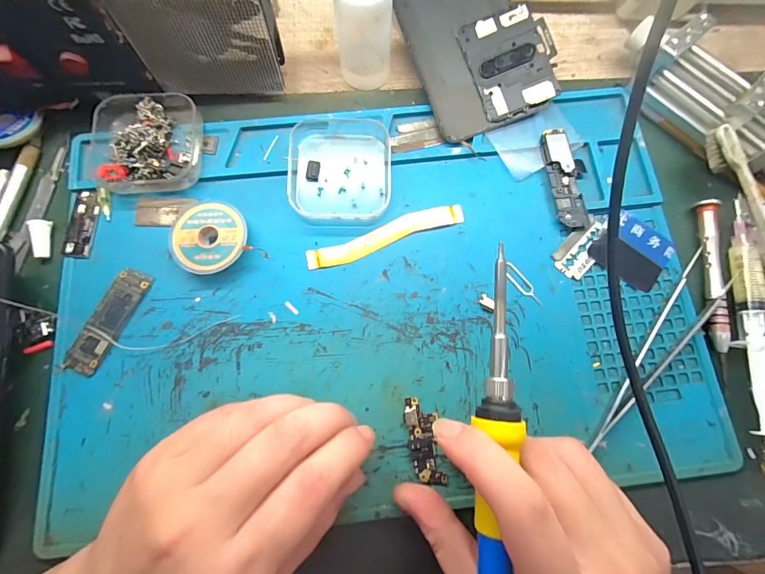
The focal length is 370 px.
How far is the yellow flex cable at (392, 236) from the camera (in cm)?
23.2
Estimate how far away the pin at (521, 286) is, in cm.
22.6
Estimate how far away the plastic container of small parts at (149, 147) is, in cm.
23.3
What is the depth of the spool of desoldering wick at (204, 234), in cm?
22.4
